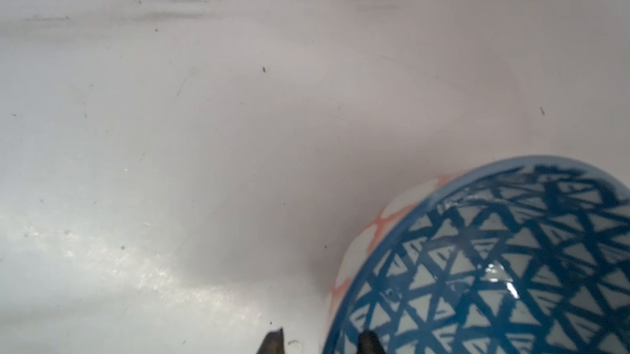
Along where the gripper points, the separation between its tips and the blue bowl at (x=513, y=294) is 3.0 cm.
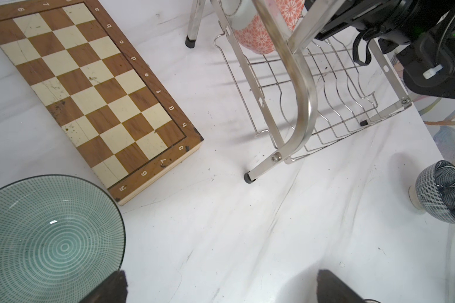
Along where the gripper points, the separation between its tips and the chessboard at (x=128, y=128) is 16.1 cm.
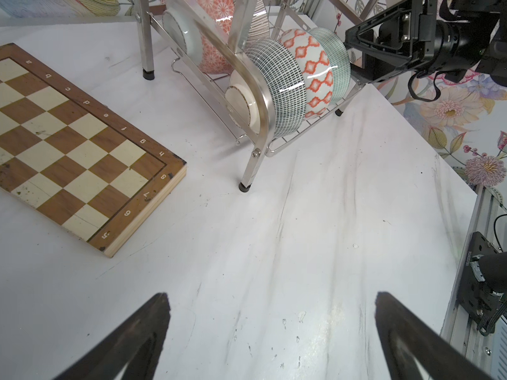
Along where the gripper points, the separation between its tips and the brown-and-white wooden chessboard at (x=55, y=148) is 15.1 cm.
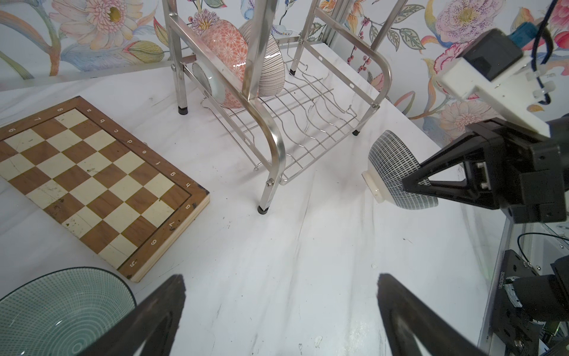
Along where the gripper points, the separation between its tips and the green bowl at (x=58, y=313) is 5.0 cm.
